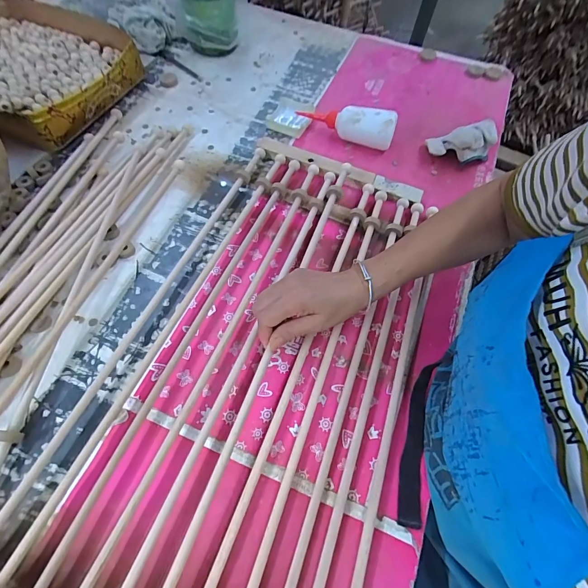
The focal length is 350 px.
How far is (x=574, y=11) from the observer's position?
1.11m

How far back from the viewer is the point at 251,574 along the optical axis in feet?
1.11

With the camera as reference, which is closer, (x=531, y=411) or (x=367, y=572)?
(x=531, y=411)

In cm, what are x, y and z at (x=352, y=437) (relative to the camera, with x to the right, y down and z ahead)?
(6.7, 16.5, 39.9)

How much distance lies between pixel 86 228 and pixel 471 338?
51.5cm

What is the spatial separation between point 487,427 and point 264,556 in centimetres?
25.3

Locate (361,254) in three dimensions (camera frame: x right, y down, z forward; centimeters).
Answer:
(10.2, -5.9, 52.7)

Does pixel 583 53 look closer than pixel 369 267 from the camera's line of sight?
No

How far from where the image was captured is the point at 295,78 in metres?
0.72

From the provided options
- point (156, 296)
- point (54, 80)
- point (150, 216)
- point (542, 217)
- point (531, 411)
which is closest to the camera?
point (531, 411)

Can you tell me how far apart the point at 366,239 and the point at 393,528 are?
14.37 inches

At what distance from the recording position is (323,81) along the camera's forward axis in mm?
719

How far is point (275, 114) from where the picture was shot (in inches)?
25.91

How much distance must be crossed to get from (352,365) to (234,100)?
22.21 inches

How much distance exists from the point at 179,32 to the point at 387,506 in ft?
3.06

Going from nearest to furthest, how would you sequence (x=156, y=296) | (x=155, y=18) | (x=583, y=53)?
(x=156, y=296)
(x=155, y=18)
(x=583, y=53)

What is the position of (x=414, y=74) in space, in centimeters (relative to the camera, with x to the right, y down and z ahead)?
(25.7, -46.9, 74.3)

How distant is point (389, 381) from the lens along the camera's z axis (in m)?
0.43

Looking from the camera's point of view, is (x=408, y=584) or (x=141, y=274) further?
(x=141, y=274)

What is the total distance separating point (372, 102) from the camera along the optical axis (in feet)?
2.34

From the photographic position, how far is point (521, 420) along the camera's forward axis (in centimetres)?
21.9

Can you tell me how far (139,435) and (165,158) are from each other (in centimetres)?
42.7

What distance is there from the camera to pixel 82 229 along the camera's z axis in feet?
1.64
